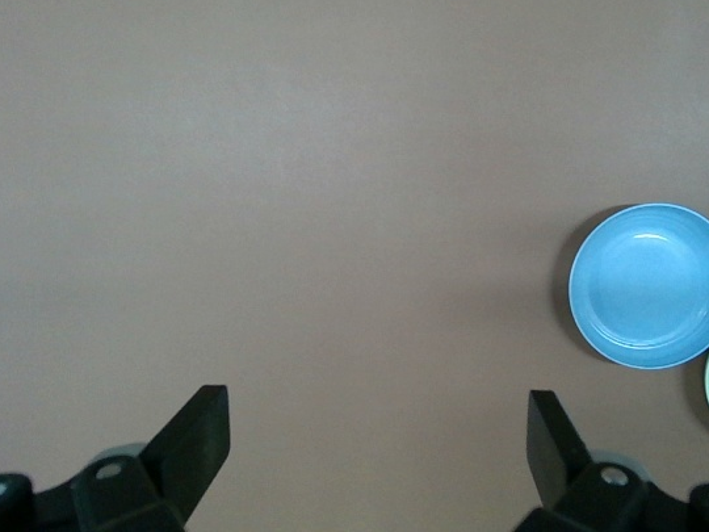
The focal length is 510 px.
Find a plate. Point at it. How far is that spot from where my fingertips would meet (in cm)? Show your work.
Where the fingertips would meet: at (379, 414), depth ≈ 16.4 cm
Plate: at (653, 289), depth ≈ 61.0 cm
Forward = object depth − fingertip depth = 61.0 − 16.4 = 44.6 cm
Right of the fingertips ≈ 30.2 cm
Down from the fingertips ≈ 1.9 cm
Distance = √(forward² + right² + down²) = √(44.6² + 30.2² + 1.9²) = 53.9 cm
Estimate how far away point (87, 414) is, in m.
0.66
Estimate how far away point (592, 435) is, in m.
0.64
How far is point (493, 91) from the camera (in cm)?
60.0
